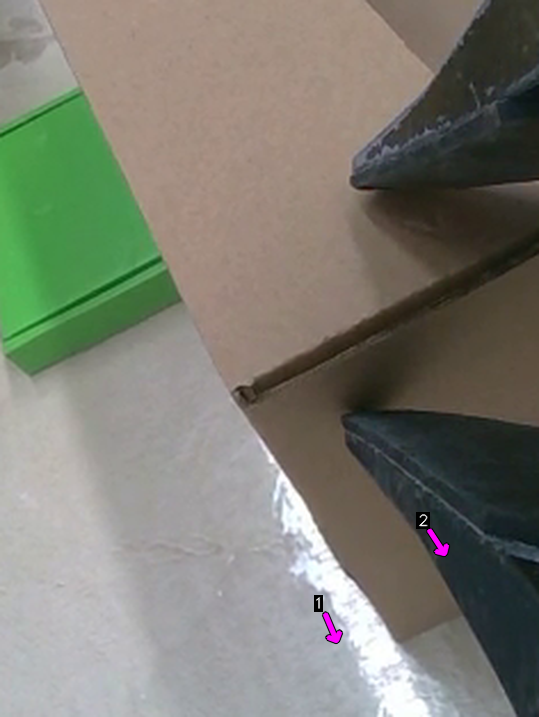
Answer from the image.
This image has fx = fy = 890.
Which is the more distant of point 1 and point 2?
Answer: Point 1
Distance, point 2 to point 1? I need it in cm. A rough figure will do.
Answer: About 20 cm
